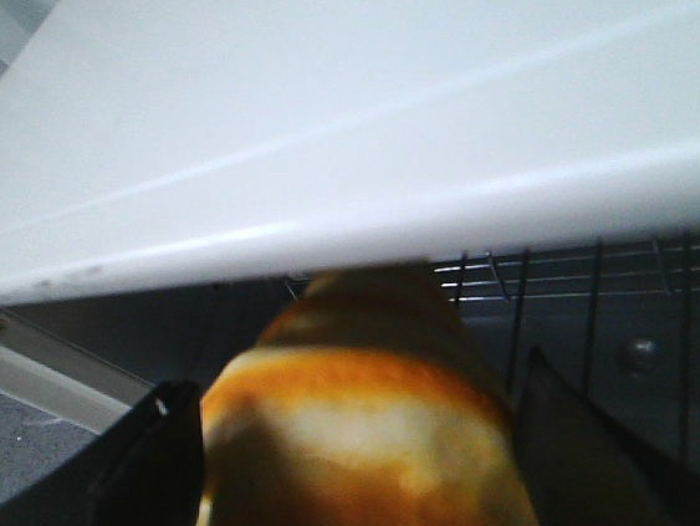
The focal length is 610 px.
Question: Does the camera see pixel <153, 357> from a shorter distance than pixel <0, 413>? Reply YES or NO.
Answer: YES

Question: Distance of pixel <481, 509> relative to pixel <0, 413>? No need to be exact.
Answer: Straight line: 57 cm.

Question: What's the distance from my viewpoint to pixel <210, 495>? No need to be exact.
Answer: I'd estimate 11 cm.

Question: distance camera pixel <481, 509>
No need to be exact.
Answer: I'd say 10 cm.

Question: Let me know the depth of pixel <333, 333>. No need to be exact.
Answer: I'd say 12 cm.

Question: What is the depth value of pixel <491, 473>? No need to be exact.
Answer: Somewhere near 11 cm.

Question: Estimate the distance that separates pixel <210, 495> and pixel <192, 137>. No need to be exact.
Answer: Around 6 cm, point to point.

